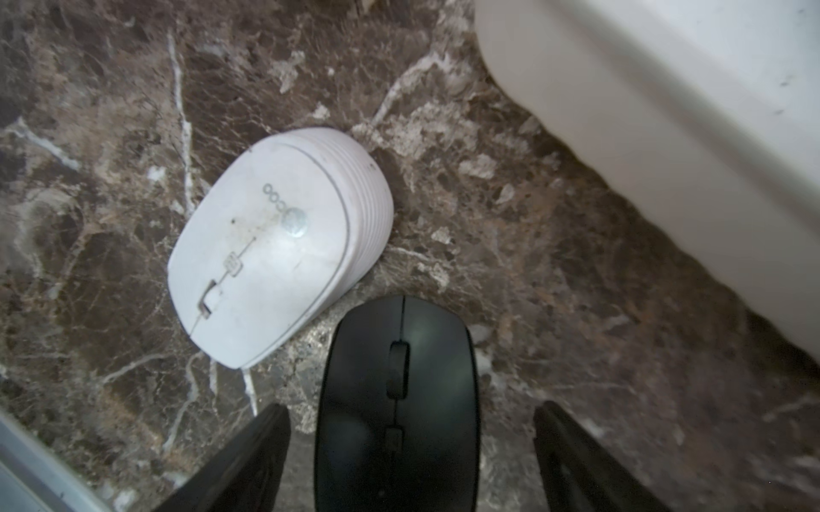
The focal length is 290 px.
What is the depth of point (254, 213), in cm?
9.7
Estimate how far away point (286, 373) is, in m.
0.127
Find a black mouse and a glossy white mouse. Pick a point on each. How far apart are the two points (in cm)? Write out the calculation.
Black mouse: at (397, 425), depth ~ 9.5 cm
Glossy white mouse: at (286, 233), depth ~ 9.6 cm
Offset across the image ~ 7.0 cm
Depth offset = 9.6 - 9.5 = 0.1 cm
Straight-line distance = sqrt(offset across the image**2 + depth offset**2) = sqrt(7.0**2 + 0.1**2) = 7.0 cm
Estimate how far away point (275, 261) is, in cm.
9.8
